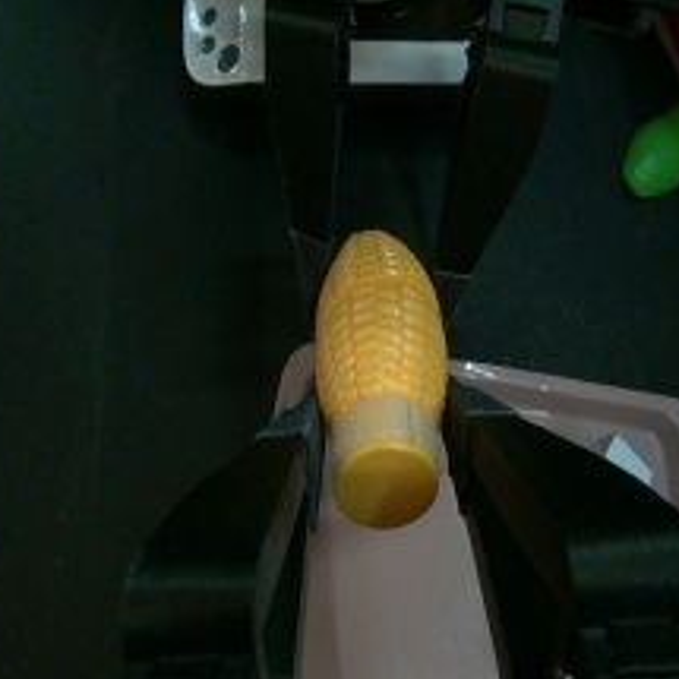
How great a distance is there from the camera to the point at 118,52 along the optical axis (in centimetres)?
31.2

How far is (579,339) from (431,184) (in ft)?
0.345

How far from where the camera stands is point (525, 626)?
0.102 meters

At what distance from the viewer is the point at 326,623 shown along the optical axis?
226 mm

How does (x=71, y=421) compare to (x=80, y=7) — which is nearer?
(x=71, y=421)

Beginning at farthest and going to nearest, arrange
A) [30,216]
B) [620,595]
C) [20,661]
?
[30,216]
[20,661]
[620,595]

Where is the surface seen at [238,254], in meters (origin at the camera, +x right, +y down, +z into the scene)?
(-0.056, -0.035, 0.277)

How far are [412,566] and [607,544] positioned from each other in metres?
0.175

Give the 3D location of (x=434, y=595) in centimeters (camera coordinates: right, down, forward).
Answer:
(4.5, 9.1, 23.2)

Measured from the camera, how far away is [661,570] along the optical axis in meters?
0.069

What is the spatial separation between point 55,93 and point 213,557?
306mm

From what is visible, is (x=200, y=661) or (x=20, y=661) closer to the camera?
(x=200, y=661)

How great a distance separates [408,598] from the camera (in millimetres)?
232

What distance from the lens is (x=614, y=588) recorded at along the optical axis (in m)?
0.069

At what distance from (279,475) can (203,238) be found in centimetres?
20.4

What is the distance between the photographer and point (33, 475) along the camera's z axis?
0.244 m

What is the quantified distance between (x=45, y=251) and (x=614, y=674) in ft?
0.974

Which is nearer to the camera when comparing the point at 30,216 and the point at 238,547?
the point at 238,547

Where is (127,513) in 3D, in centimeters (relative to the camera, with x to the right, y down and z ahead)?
(-10.1, 6.3, 24.0)

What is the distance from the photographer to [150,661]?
0.233 feet

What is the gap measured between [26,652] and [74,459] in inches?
2.56

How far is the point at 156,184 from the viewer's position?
0.944 feet

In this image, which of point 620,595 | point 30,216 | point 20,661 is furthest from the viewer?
point 30,216
